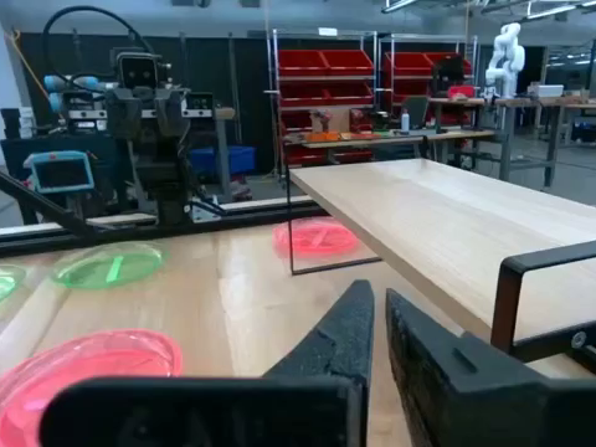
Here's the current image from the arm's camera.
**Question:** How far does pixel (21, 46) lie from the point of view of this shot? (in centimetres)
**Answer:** 379.3 cm

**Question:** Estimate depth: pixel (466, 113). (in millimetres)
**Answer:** 3742 mm

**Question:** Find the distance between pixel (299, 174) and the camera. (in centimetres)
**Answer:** 47.6 cm

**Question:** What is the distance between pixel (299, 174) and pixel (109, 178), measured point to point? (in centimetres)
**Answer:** 244.2 cm

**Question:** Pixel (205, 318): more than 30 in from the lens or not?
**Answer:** No

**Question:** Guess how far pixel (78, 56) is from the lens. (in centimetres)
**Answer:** 375.6 cm

